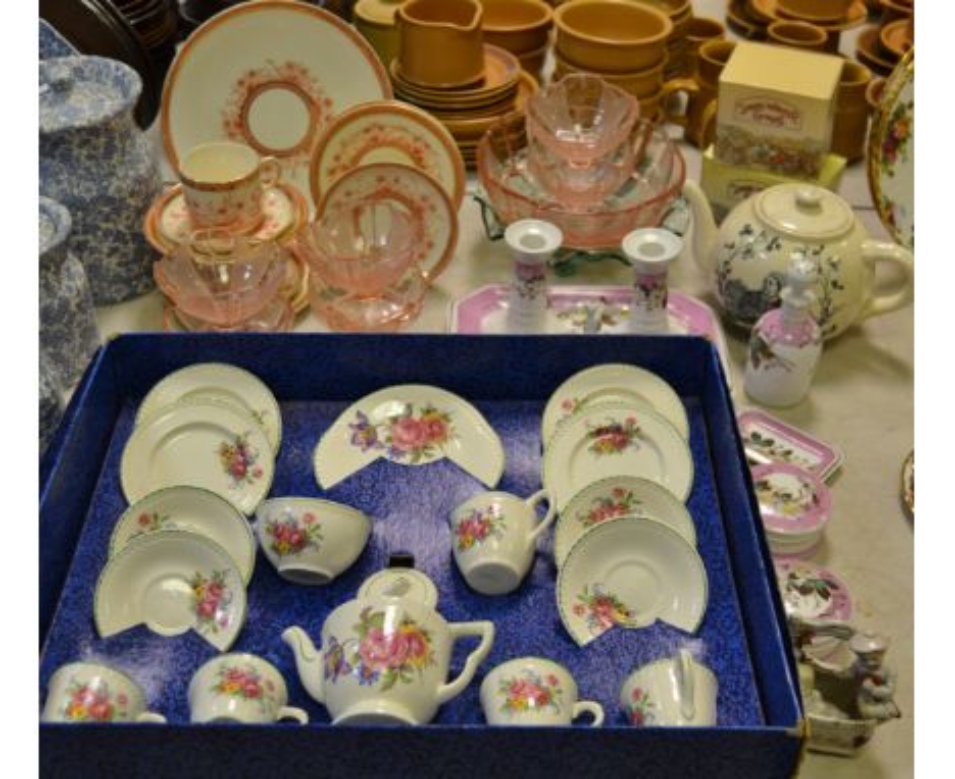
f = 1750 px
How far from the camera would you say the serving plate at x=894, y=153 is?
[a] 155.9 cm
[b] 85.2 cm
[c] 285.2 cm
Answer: [a] 155.9 cm
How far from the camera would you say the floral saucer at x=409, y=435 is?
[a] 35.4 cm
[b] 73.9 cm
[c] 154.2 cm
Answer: [c] 154.2 cm
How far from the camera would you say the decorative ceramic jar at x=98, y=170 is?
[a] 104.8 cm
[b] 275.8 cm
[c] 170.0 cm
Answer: [c] 170.0 cm
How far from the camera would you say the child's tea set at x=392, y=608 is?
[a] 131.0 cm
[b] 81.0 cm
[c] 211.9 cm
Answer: [a] 131.0 cm
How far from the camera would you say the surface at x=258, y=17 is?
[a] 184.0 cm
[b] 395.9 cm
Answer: [a] 184.0 cm
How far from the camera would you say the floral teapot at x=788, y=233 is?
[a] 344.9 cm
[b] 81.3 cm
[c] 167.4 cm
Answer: [c] 167.4 cm
